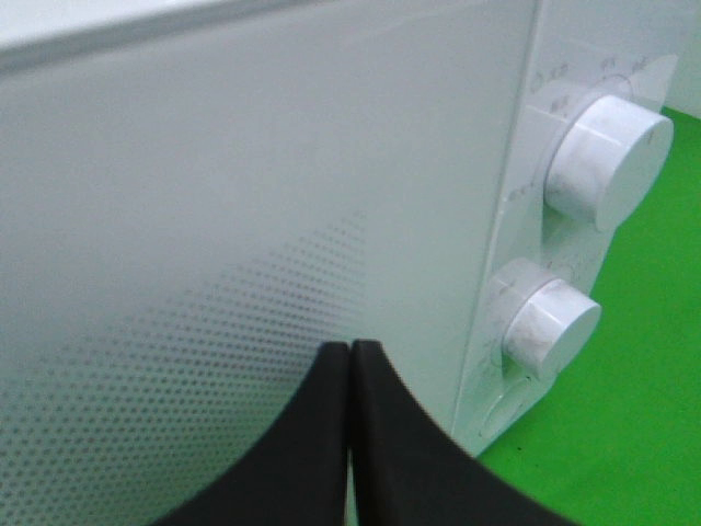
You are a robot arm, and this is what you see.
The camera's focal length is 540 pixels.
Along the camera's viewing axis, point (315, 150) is 100 mm out.
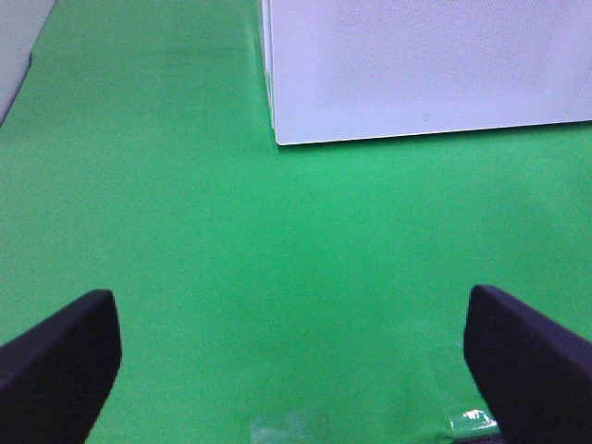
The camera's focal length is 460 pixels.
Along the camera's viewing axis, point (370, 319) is 407 mm out.
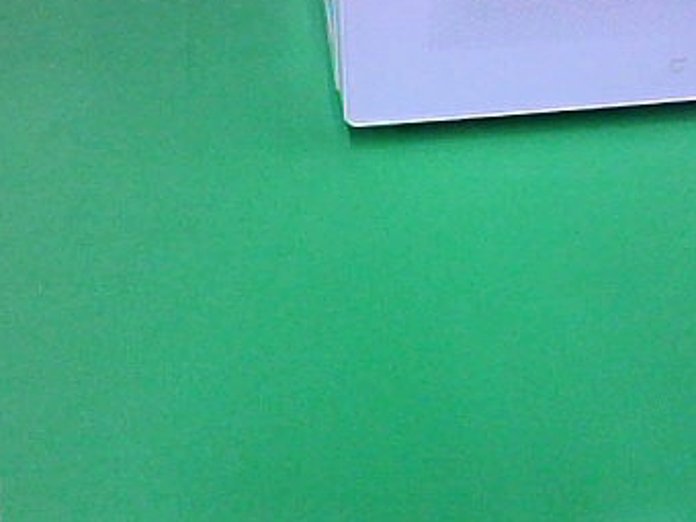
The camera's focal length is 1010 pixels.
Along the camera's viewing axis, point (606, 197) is 514 mm out.
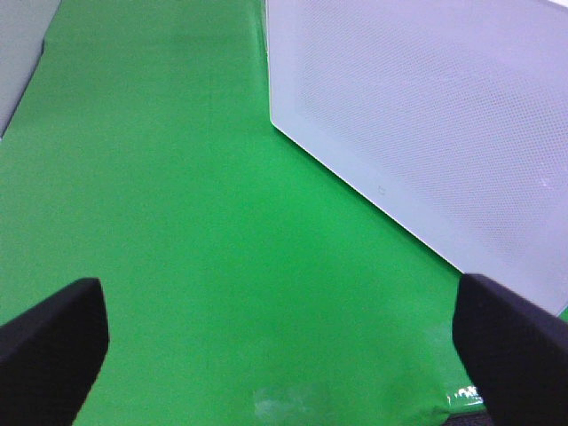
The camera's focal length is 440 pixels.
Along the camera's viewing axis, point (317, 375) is 361 mm out.
